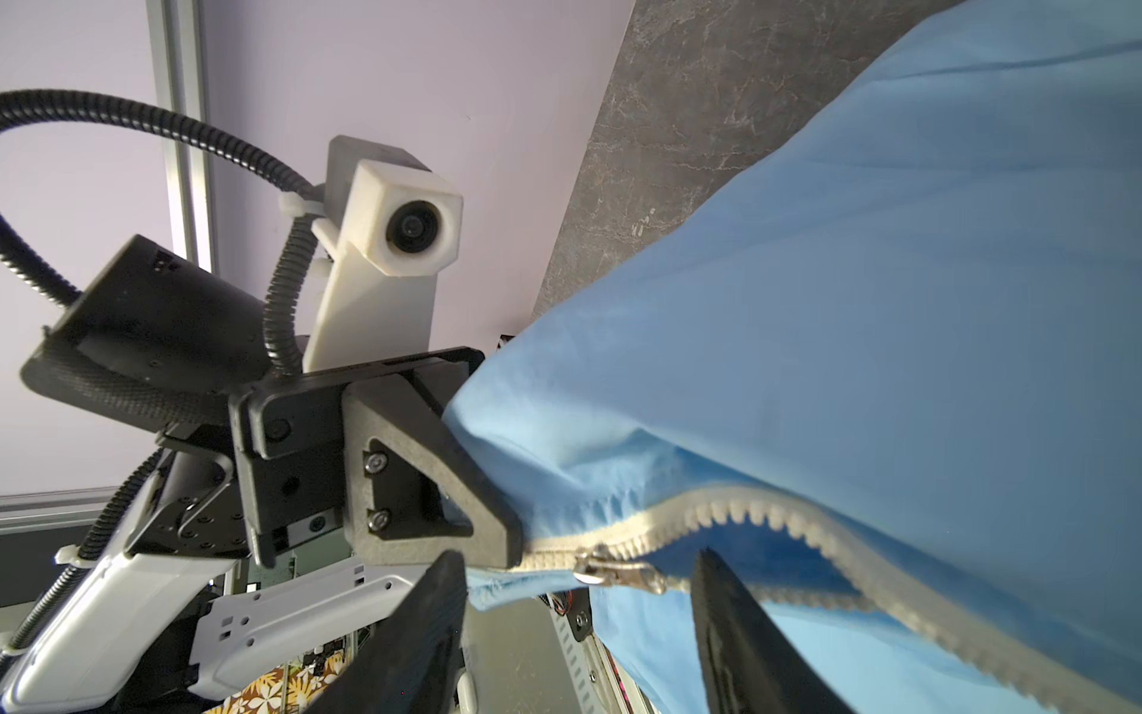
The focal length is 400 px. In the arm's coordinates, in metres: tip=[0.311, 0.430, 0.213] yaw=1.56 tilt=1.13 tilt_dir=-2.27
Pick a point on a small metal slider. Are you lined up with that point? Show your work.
Small metal slider: at (608, 572)
Spot straight below the gripper: (621, 558)
Offset right in the image ≈ -0.003 m
Offset up in the image ≈ -0.004 m
Image right, in the arm's axes = (cos(yaw), sin(yaw)) = (cos(1.56), sin(1.56)) = (0.011, 1.000)
Image up, in the arm's axes = (-sin(yaw), cos(yaw)) = (-1.000, 0.011)
Move = offset right × image right + offset up × image up = -0.003 × (0.011, 1.000) + (-0.004) × (-1.000, 0.011) = (0.004, -0.003) m
Target = tip + move = (0.311, 0.430) + (0.004, -0.003) = (0.315, 0.427) m
Length of the move = √(0.004² + (-0.003)²) = 0.005 m
Lined up (within 0.02 m)? 0.005 < 0.02, so yes
